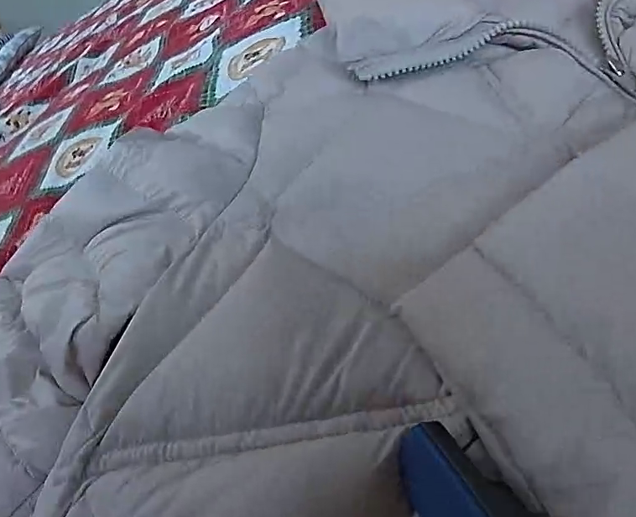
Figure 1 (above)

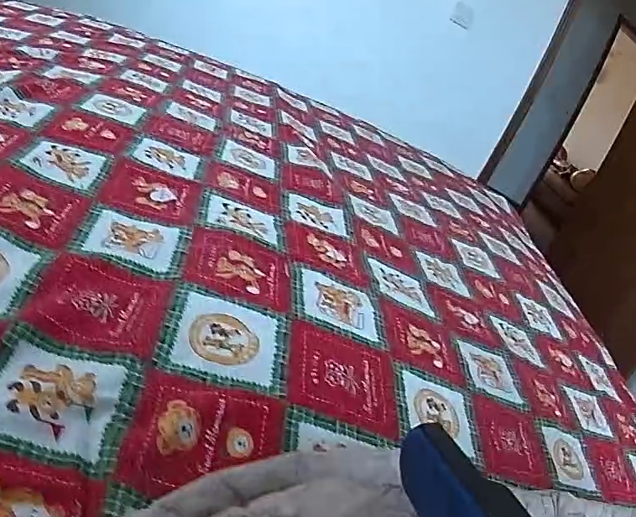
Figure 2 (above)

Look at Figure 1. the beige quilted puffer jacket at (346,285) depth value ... 154 mm
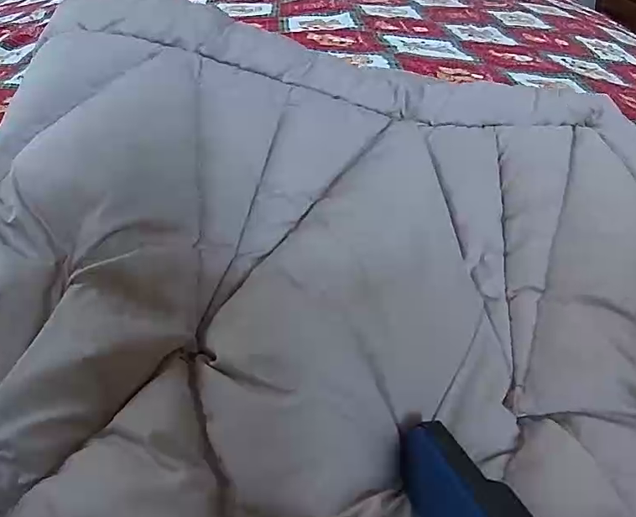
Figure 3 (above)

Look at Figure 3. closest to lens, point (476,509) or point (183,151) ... point (476,509)
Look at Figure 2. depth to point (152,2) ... 1783 mm
